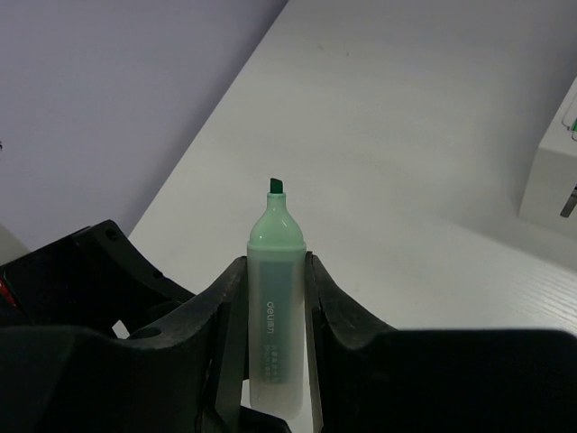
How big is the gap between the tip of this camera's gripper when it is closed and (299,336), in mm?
31

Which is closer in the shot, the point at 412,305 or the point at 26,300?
the point at 26,300

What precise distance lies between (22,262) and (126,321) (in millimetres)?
54

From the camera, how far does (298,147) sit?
1.594 feet

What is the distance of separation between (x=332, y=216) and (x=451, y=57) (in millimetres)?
248

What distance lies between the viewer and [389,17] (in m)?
0.508

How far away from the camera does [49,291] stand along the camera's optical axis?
0.492 feet

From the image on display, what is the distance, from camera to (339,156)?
45.2 centimetres

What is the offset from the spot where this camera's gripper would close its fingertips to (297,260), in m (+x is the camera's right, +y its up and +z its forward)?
(0.008, 0.003, -0.010)

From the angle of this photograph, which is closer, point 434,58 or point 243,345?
point 243,345

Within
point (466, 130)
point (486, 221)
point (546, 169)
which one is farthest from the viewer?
point (466, 130)

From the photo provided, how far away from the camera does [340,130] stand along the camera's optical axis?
0.467m

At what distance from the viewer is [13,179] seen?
45.0 cm

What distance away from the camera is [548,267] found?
0.311 meters

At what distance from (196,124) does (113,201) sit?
0.188 meters

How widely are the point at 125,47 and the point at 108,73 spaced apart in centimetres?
4.3

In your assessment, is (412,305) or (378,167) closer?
(412,305)

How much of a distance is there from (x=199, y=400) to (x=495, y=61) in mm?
478

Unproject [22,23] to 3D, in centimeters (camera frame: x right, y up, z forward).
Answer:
(-30.2, 22.1, 39.9)

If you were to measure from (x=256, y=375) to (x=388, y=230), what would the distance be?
0.272 metres

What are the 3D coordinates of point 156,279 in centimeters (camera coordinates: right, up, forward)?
(-6.7, -3.0, 17.8)

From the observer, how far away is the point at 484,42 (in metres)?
0.425

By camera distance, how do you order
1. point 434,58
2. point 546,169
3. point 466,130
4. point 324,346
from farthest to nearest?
point 434,58 → point 466,130 → point 546,169 → point 324,346

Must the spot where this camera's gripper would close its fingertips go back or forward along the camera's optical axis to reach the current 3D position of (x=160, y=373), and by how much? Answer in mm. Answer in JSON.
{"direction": "back", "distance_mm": 100}

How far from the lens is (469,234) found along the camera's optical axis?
1.148ft

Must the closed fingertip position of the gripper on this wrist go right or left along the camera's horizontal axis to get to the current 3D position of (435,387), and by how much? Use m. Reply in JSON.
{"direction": "right", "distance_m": 0.018}

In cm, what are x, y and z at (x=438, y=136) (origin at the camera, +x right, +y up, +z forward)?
(16.9, 9.4, 40.3)
